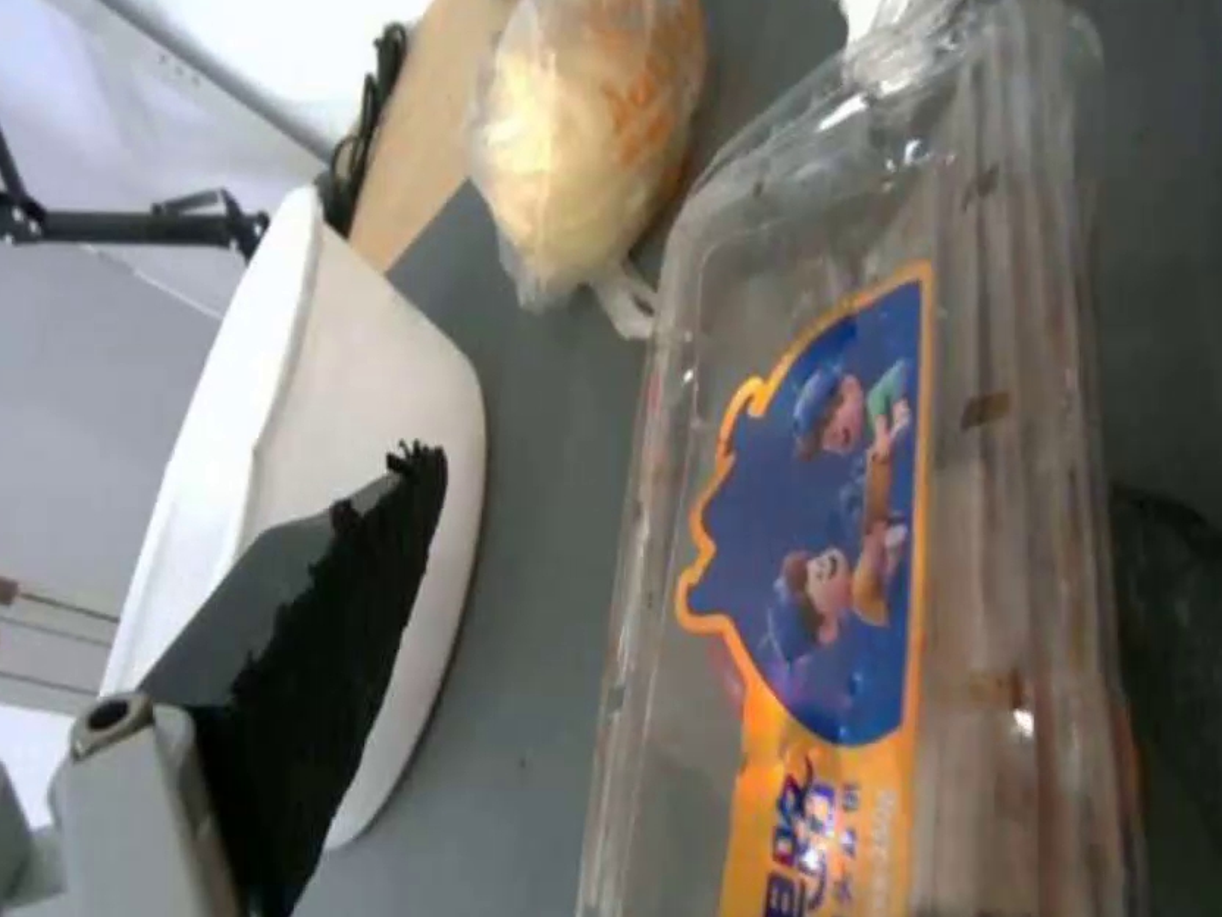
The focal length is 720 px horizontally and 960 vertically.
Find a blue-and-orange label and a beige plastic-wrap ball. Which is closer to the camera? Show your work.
Blue-and-orange label: at (807, 578), depth ≈ 12.2 cm
Beige plastic-wrap ball: at (591, 81), depth ≈ 22.8 cm
Compare the depths: 12.2 < 22.8
Answer: blue-and-orange label
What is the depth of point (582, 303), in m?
0.286
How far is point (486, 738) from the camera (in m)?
0.260
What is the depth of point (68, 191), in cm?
95.4
